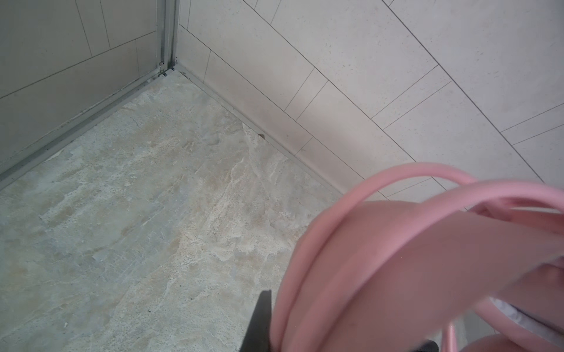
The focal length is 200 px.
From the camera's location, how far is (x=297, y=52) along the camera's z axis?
39.6cm

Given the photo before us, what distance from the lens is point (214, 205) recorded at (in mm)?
396

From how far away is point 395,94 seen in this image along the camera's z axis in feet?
1.25

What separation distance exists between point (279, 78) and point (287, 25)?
0.09 meters

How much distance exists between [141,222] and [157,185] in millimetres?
67

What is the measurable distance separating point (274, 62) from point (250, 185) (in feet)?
0.84

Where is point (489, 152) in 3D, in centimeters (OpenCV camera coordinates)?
(43.2, -6.4, 39.1)

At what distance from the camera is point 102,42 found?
348 mm

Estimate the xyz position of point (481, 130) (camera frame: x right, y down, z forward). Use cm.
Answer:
(39.2, -10.0, 37.1)

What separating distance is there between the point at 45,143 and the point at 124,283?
256 mm

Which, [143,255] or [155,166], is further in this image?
[155,166]

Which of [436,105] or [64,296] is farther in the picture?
[436,105]

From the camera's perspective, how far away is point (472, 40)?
11.63 inches

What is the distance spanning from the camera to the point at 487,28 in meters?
0.28

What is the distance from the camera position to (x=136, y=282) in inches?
11.64

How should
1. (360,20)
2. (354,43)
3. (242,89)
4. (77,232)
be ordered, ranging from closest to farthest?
(77,232), (360,20), (354,43), (242,89)

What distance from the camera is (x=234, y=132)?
1.601 ft

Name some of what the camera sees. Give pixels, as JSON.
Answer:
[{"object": "pink headband", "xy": [396, 259]}]
